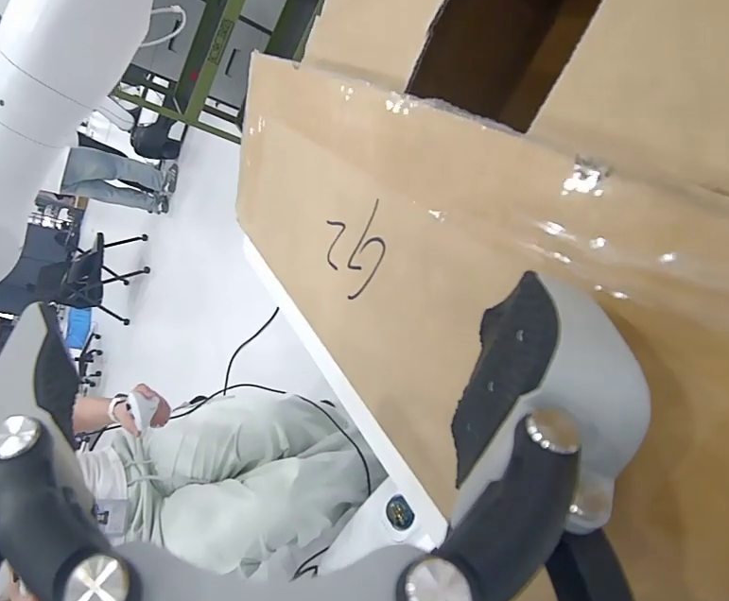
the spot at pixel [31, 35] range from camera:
0.9 feet
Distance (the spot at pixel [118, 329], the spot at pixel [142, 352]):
2.8 feet
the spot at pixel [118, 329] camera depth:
11.8 feet
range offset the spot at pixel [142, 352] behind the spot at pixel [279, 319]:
3.9 feet
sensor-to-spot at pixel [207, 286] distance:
7.8 feet
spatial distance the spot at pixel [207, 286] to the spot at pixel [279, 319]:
2.7 feet
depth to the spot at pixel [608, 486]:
0.3 feet
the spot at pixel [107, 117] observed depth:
9.8 feet
